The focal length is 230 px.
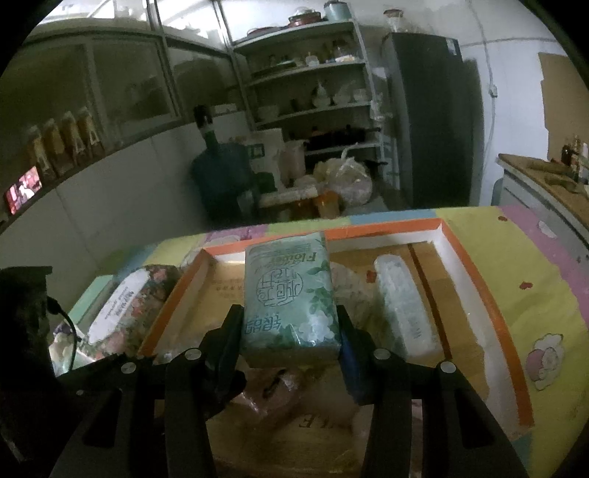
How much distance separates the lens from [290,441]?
0.109 metres

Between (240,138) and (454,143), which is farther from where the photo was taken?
(454,143)

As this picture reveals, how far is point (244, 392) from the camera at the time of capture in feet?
0.434

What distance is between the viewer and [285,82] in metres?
1.542

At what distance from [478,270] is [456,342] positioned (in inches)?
2.43

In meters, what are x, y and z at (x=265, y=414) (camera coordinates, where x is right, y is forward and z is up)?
(-0.016, 0.120, -0.108)

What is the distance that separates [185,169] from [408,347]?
1021 mm

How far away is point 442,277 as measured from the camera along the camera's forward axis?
0.602ft

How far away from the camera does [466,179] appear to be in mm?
1432

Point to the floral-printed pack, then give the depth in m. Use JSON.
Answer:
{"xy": [129, 313], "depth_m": 0.175}

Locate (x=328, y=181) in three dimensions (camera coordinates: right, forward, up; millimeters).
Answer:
(167, 935, 300)

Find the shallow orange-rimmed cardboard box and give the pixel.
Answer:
[490,313]

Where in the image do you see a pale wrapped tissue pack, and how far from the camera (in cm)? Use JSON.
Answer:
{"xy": [401, 305], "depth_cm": 11.3}

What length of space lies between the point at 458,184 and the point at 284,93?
5.491 ft

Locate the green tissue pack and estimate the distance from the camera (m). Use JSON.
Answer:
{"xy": [291, 294], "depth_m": 0.109}

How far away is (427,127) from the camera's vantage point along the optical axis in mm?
1241

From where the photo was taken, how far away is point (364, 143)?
1.616 metres

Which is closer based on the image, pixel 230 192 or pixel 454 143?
pixel 230 192

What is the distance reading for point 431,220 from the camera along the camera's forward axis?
212 millimetres

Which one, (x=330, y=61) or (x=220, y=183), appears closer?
(x=220, y=183)

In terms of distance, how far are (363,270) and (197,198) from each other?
92.4 centimetres
